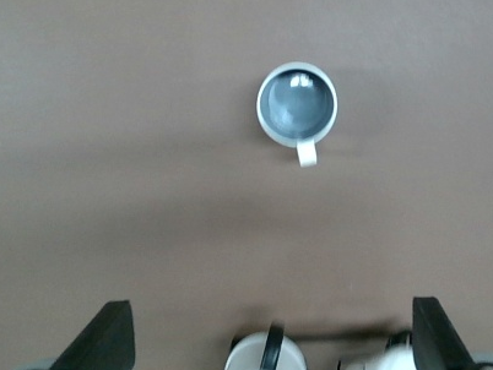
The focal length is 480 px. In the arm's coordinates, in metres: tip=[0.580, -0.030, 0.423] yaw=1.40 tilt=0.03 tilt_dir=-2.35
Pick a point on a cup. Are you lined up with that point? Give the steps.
Cup: at (297, 96)
Going straight down, the gripper lands at: (301, 152)
Gap right in the picture ≈ -0.005 m
Gap up in the picture ≈ 0.066 m
Picture right, in the arm's axes = (cos(yaw), sin(yaw)) = (cos(1.40), sin(1.40)) = (0.170, 0.985)
Picture up, in the arm's axes = (-sin(yaw), cos(yaw)) = (-0.985, 0.170)
Move = gap right · picture right + gap up · picture up = -0.005 · (0.170, 0.985) + 0.066 · (-0.985, 0.170) = (-0.066, 0.006) m
New position = tip + move = (0.580, -0.030) + (-0.066, 0.006) = (0.514, -0.024) m
Length of the move = √((-0.066)² + 0.006²) = 0.066 m
Lined up (within 0.02 m)? 0.066 ≥ 0.02, so no
